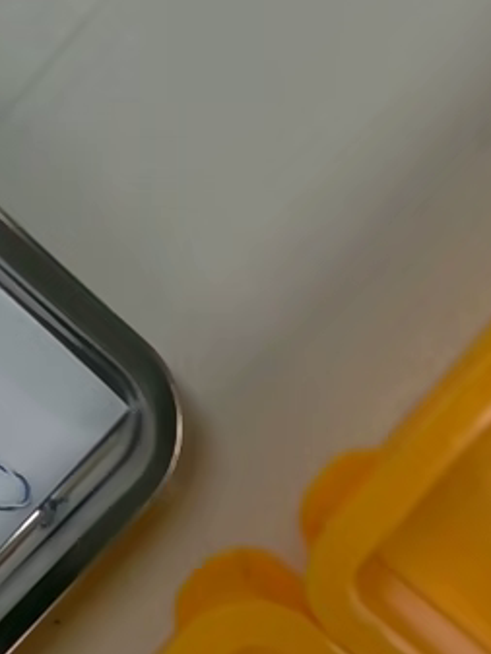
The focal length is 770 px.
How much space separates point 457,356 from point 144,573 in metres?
0.149

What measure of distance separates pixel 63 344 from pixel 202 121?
0.322 ft

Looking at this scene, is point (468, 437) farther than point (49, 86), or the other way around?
point (49, 86)

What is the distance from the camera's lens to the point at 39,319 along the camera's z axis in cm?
28.5

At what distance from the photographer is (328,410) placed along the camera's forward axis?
11.77 inches

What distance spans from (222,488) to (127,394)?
53 millimetres

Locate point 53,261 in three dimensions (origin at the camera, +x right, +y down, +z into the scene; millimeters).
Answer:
(-65, -22, 257)

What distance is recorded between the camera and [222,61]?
286 mm

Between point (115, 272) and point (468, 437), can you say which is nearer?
point (468, 437)

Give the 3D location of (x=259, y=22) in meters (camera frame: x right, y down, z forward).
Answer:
(0.005, -0.112, 0.286)

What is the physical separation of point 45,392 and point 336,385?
0.111m

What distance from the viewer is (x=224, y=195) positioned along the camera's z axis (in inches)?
11.40

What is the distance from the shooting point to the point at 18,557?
0.942 ft

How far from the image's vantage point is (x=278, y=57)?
0.942 feet

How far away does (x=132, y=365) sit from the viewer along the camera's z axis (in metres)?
0.264

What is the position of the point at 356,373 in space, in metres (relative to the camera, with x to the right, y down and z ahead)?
(0.043, 0.018, 0.299)

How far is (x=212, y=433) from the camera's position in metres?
0.296

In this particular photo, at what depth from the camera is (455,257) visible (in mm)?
298

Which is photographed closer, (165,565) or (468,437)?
(468,437)

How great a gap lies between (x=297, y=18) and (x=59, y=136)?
0.098 metres

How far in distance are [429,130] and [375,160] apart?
23 mm
